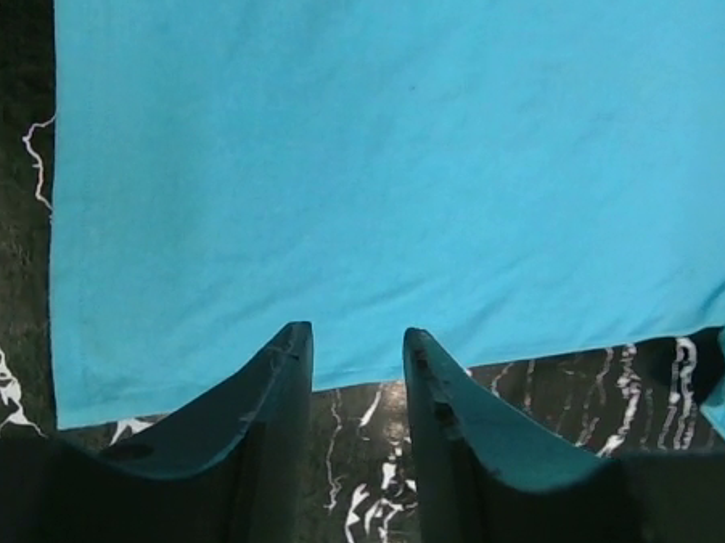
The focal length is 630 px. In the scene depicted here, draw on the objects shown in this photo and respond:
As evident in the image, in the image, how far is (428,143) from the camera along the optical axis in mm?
290

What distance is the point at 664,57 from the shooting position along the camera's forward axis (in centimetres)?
34.3

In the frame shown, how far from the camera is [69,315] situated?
23.8 centimetres

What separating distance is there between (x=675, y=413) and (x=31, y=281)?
38.8 centimetres

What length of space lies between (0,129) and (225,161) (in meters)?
0.08

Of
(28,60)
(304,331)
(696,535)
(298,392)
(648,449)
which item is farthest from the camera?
(648,449)

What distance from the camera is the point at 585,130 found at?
329mm

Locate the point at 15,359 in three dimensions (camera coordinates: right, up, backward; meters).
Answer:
(-0.130, -0.033, -0.234)

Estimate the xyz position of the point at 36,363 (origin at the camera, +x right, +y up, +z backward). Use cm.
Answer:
(-12.4, -3.5, -23.7)

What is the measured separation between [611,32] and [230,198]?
0.22 metres

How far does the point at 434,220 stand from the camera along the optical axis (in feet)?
0.98

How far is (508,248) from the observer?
32.3cm

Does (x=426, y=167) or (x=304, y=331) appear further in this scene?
(x=426, y=167)

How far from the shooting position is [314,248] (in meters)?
0.28

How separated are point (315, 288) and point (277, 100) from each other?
0.271 ft

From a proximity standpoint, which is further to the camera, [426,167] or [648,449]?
[648,449]

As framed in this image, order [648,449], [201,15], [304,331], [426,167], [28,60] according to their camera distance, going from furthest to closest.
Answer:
[648,449], [426,167], [201,15], [28,60], [304,331]

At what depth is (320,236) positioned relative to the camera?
0.28 m

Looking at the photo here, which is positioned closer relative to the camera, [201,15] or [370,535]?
[201,15]

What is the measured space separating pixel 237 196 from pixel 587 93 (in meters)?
0.19

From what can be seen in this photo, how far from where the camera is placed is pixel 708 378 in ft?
1.39

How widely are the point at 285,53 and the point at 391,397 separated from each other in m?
0.17

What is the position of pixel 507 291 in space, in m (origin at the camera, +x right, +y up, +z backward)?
(0.076, -0.010, -0.327)
